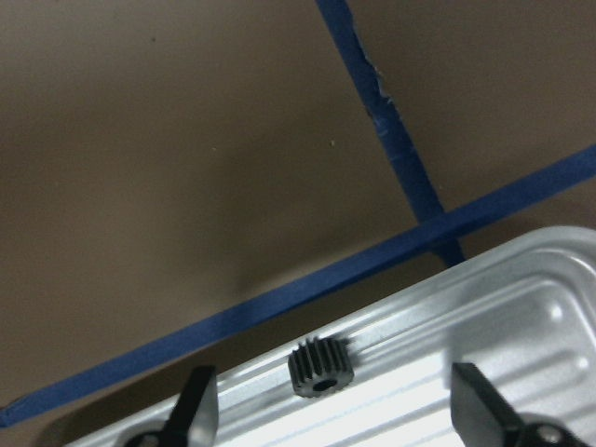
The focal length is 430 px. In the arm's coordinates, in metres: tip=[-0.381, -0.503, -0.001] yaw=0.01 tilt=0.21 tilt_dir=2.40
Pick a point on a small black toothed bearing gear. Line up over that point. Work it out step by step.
Small black toothed bearing gear: at (319, 365)
Going straight down, the gripper lands at: (331, 379)
Error right in the image ≈ -0.003 m
Error up in the image ≈ 0.007 m
Image right, in the arm's axes = (cos(yaw), sin(yaw)) = (cos(0.01), sin(0.01)) = (1.000, 0.010)
Image up, in the arm's axes = (-sin(yaw), cos(yaw)) = (-0.010, 1.000)
Move = error right * image right + error up * image up = -0.003 * (1.000, 0.010) + 0.007 * (-0.010, 1.000) = (-0.003, 0.007) m
Target = tip + move = (-0.381, -0.503) + (-0.003, 0.007) = (-0.384, -0.496) m
Length of the move = sqrt((-0.003)^2 + 0.007^2) = 0.008 m
Lined up to begin with (within 0.02 m)? 0.008 < 0.02, so yes
